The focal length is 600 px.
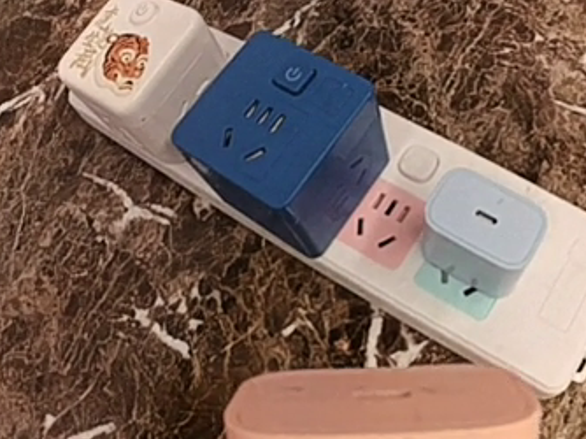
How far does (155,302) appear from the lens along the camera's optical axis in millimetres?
302

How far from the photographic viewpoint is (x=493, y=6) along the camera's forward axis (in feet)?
1.051

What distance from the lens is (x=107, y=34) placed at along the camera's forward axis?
25.5cm

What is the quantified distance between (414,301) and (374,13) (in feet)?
0.593

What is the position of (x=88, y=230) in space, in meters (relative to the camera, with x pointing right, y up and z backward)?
(-0.115, -0.006, -0.327)

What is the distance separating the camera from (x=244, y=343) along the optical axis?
0.284 metres

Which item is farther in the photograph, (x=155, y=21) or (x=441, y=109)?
(x=441, y=109)

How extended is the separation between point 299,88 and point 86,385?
7.45 inches

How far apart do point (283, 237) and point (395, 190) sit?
0.053 m

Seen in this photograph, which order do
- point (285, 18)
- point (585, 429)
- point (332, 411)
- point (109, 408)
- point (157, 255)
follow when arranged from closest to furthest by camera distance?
point (332, 411), point (585, 429), point (109, 408), point (157, 255), point (285, 18)

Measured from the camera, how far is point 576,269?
0.229 m

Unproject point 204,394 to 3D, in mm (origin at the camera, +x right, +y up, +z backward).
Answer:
(-44, -83, -279)

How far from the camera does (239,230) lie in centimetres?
30.4

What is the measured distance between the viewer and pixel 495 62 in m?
0.307

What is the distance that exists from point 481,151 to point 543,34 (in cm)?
8.5

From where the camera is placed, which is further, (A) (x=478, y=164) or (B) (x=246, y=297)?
(B) (x=246, y=297)

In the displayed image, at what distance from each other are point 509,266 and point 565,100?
140 millimetres

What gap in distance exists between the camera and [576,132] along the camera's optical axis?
0.282 m

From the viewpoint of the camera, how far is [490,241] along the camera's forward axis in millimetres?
200

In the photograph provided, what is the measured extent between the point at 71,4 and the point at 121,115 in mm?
215

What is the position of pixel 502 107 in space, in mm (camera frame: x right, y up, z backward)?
(108, 58, -296)

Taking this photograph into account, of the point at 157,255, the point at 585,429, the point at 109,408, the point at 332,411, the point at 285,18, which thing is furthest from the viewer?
the point at 285,18

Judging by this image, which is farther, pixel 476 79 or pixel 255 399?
pixel 476 79
